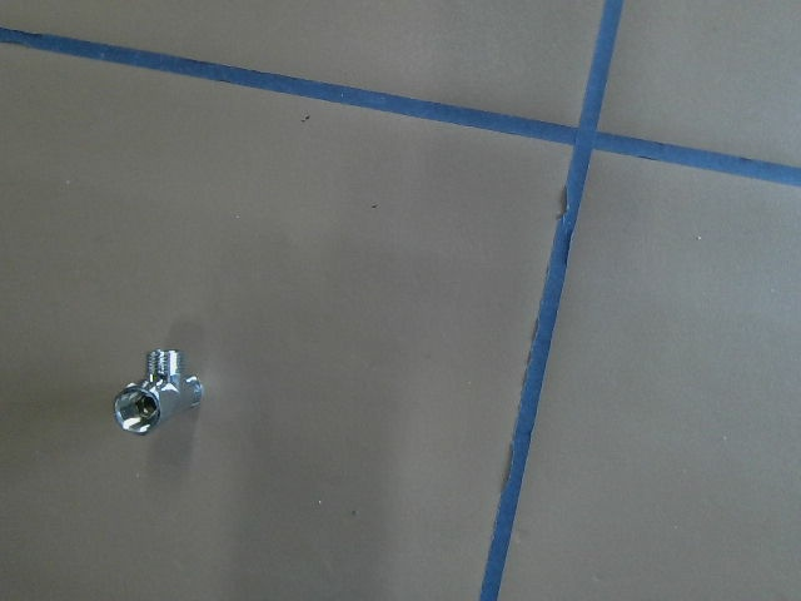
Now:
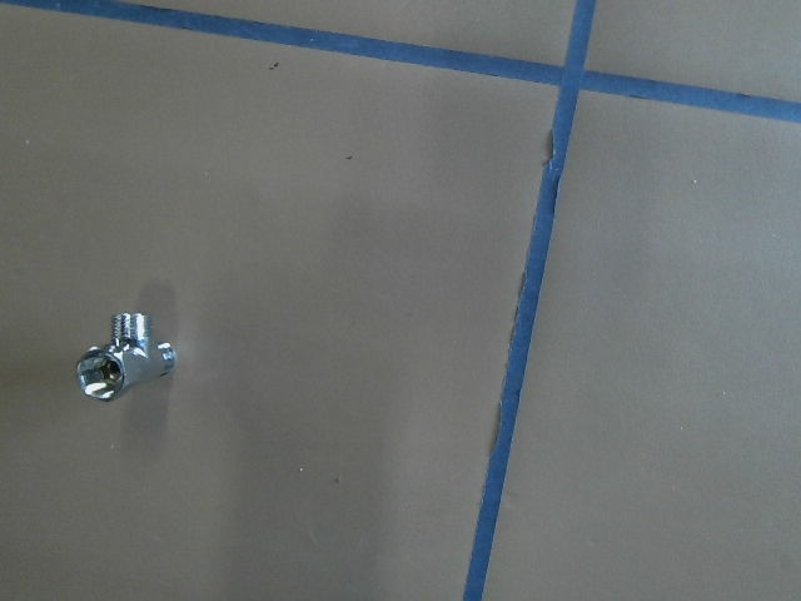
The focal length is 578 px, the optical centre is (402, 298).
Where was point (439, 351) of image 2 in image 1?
[455, 391]
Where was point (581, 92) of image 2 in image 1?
[594, 151]
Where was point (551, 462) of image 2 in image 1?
[559, 501]
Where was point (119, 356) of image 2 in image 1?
[154, 392]
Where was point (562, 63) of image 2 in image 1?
[576, 124]
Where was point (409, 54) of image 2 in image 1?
[433, 111]
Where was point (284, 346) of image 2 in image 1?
[307, 383]
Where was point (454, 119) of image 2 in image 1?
[474, 173]
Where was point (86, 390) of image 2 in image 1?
[124, 424]
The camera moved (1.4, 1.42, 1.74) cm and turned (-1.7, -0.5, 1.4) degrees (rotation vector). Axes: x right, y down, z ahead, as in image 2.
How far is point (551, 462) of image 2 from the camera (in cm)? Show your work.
In image 1: (559, 501)
Lens distortion: small
Corrected for the turn = (559, 501) rotated by (1.7, 0.5, -1.4) degrees = (568, 478)
Parallax in x = 568 - 551 = 17 px
Pixels from centre = 568 - 402 = 166 px
Depth = (focal length * move right - pixels from centre * move ahead) / parallax = (578 * 1.4 - 166 * 1.74) / 17 = (809.2 - 288.84) / 17 = 520.36 / 17 = 30.6 cm
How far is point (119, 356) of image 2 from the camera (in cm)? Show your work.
In image 1: (154, 392)
Lens distortion: small
Corrected for the turn = (154, 392) rotated by (1.7, 0.5, -1.4) degrees = (163, 380)
Parallax in x = 163 - 119 = 44 px
Pixels from centre = 163 - 402 = -239 px
Depth = (focal length * move right - pixels from centre * move ahead) / parallax = (578 * 1.4 - (-239) * 1.74) / 44 = (809.2 - (-415.86)) / 44 = 1225.06 / 44 = 27.8 cm
